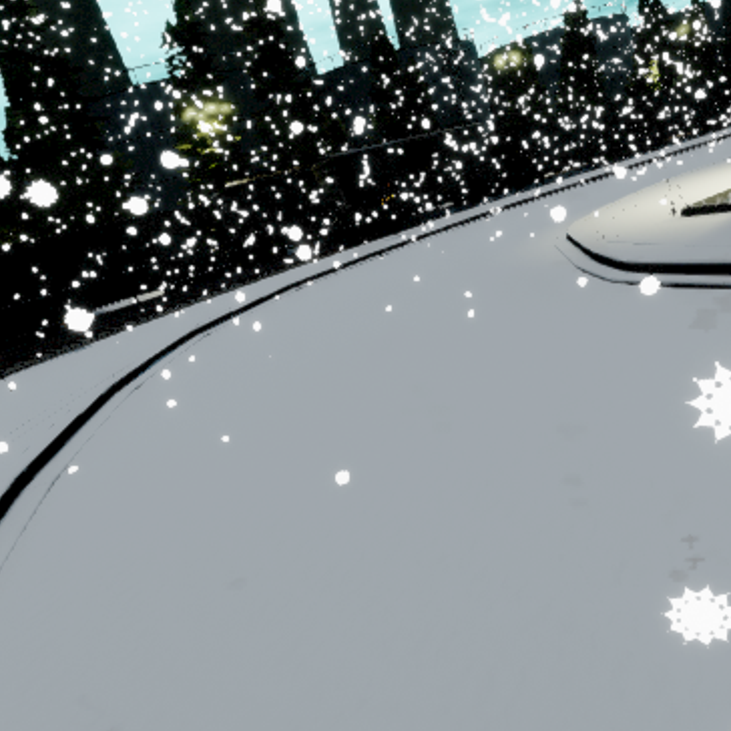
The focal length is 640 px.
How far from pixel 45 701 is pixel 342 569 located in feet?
6.87

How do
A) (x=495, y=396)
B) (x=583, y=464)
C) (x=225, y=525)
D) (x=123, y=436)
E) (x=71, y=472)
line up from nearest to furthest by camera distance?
1. (x=583, y=464)
2. (x=225, y=525)
3. (x=495, y=396)
4. (x=71, y=472)
5. (x=123, y=436)

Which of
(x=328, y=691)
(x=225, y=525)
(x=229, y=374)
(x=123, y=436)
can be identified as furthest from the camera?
(x=229, y=374)

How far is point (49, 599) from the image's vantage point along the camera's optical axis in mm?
6176

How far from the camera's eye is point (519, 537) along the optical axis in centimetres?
456

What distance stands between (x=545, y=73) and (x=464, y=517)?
2832 inches

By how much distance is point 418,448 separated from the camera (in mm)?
6754

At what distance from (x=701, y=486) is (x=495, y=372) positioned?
415 cm

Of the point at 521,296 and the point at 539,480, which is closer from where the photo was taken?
the point at 539,480

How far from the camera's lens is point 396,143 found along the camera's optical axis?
38.1 m

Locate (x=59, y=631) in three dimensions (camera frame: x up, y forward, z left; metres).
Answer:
(-2.13, 5.56, 2.39)

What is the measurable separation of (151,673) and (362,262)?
2483cm

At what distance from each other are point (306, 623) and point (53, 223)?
1752 inches

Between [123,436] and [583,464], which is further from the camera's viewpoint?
[123,436]

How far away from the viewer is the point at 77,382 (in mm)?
16591

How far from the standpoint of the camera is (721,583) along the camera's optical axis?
11.2ft

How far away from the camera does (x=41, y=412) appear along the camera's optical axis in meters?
14.0

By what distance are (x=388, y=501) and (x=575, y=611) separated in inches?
94.8

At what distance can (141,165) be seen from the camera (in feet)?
158

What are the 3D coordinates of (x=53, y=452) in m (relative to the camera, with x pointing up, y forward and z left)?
(-1.41, 11.19, 4.89)

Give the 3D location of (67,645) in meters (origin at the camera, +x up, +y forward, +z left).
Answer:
(-2.14, 5.29, 2.22)

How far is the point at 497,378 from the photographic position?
8.12m

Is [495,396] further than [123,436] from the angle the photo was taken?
No
